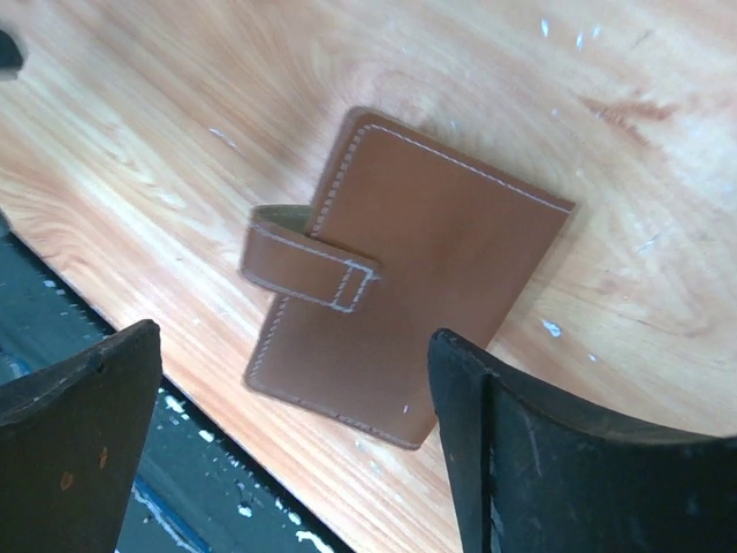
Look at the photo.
* **fingertip approach offset of the card holder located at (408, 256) (mm):** 24
* **required lateral move for the card holder:** right
